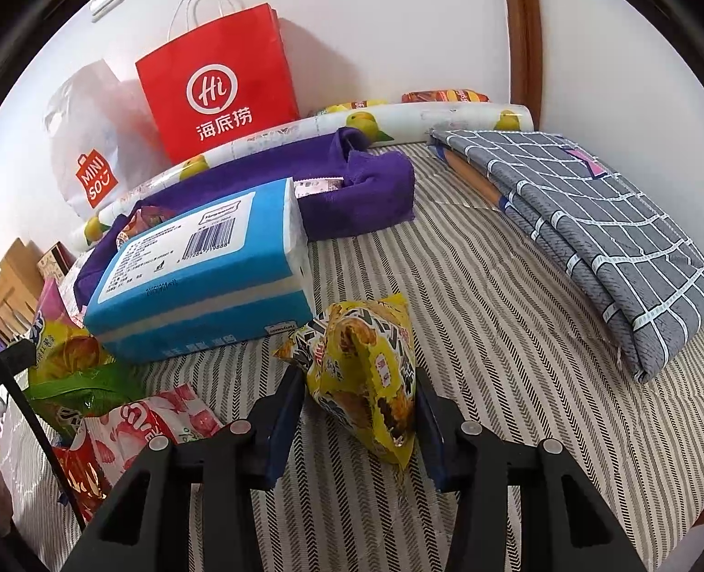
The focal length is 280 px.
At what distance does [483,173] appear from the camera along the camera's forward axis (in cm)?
23.2

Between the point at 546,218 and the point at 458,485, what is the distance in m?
0.17

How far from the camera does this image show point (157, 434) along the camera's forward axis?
0.312 feet

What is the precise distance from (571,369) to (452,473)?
10.1cm

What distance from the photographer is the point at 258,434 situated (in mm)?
74

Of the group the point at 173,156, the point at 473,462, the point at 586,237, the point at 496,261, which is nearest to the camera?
the point at 473,462

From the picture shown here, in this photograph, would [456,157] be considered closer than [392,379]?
No

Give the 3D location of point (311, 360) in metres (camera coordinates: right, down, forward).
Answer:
(-0.016, 0.029, 0.108)

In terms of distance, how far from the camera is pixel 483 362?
12.5cm

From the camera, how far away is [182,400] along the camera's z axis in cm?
12.4

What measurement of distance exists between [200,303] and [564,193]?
0.28 meters

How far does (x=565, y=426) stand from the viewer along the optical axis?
0.299ft

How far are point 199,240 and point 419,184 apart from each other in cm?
22.0

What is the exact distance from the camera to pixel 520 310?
0.14m

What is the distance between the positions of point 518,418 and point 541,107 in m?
0.64

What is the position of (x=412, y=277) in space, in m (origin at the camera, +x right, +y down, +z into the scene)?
(0.038, -0.005, 0.176)

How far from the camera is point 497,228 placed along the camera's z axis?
20.1 cm

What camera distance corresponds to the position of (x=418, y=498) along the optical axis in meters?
0.09

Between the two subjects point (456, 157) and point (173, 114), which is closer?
point (456, 157)

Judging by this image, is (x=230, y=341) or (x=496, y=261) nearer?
(x=230, y=341)

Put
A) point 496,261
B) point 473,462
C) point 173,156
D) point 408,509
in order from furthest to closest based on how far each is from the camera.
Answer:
point 173,156 → point 496,261 → point 408,509 → point 473,462

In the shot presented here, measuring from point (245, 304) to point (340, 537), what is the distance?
0.389 ft

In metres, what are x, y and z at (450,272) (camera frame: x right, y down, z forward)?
(0.063, -0.009, 0.174)
